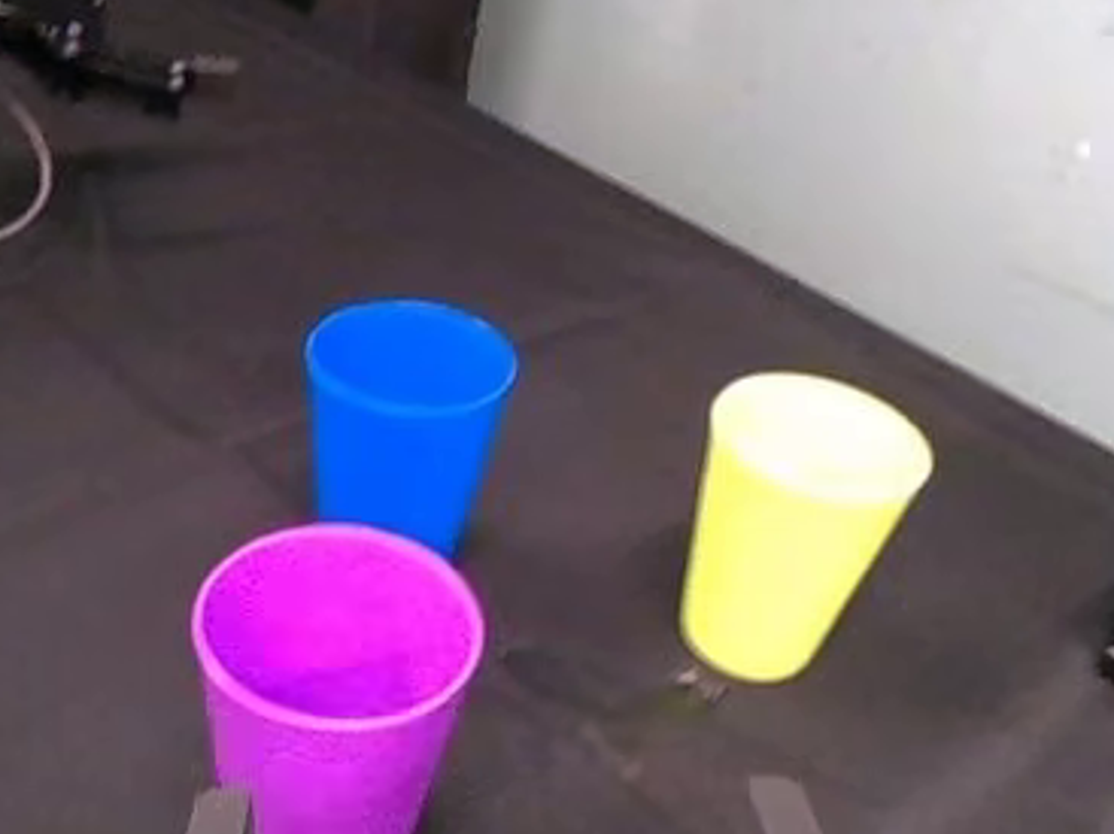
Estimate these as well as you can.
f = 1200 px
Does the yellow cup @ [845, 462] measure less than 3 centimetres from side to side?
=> no
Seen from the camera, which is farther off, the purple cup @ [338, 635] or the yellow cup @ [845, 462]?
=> yellow cup
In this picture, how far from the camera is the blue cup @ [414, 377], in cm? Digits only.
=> 40.0
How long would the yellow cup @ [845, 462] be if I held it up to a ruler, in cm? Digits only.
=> 9.7
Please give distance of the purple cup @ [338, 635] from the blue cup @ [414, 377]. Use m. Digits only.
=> 0.118
